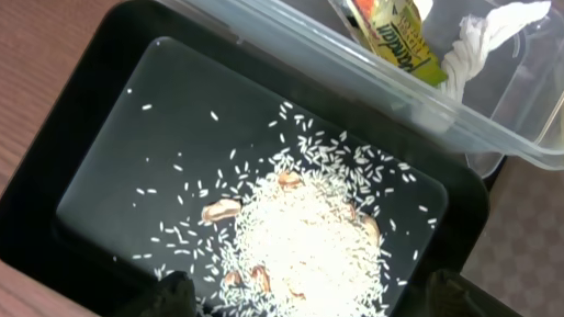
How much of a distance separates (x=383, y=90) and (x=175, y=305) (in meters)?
0.167

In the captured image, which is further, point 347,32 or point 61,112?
point 347,32

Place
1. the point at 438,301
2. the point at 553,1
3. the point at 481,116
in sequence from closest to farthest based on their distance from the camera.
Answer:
the point at 438,301 < the point at 481,116 < the point at 553,1

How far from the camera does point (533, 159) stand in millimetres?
152

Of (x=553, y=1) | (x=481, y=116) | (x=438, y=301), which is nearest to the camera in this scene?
(x=438, y=301)

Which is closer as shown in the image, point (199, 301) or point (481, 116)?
point (481, 116)

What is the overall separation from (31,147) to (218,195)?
0.394 feet

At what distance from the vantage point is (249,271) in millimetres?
255

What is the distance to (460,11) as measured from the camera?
0.256 m

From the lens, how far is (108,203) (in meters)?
0.267

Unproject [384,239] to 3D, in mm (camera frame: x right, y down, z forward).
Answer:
(74, 58, 250)

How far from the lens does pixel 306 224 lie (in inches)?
9.86

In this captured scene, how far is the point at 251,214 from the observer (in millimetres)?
257

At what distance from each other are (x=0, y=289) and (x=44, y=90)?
14.9 cm

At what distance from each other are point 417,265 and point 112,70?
0.838ft

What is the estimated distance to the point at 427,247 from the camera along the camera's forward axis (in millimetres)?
248

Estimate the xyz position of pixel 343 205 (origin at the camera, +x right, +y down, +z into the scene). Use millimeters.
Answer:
(44, 33, 250)

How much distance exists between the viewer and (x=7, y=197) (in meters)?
0.235

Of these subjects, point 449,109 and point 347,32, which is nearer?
point 449,109

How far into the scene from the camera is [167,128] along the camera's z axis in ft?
0.873

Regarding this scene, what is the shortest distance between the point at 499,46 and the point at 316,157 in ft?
0.520

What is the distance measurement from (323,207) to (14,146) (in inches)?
9.14

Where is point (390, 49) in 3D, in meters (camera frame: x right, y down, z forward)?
(0.074, -0.074, 0.240)
